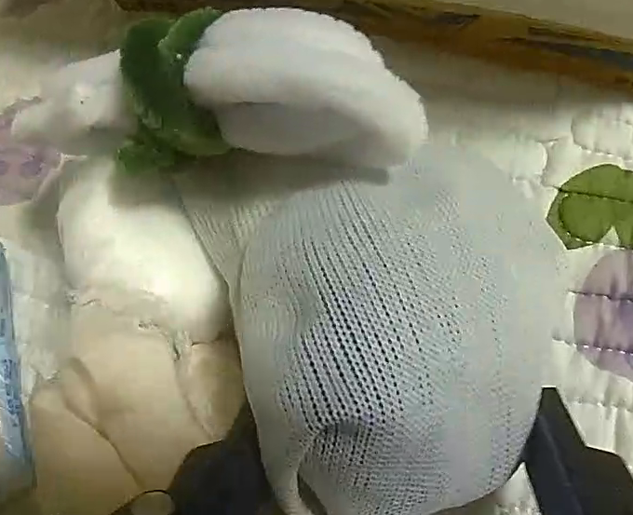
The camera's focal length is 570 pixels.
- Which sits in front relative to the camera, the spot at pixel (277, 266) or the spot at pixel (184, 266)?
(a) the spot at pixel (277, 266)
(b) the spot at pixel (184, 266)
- (a)
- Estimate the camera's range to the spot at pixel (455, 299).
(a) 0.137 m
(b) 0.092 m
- (b)
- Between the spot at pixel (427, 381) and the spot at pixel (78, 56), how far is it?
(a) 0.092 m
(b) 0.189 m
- (b)
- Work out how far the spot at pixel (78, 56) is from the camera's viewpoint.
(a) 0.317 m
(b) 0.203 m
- (b)
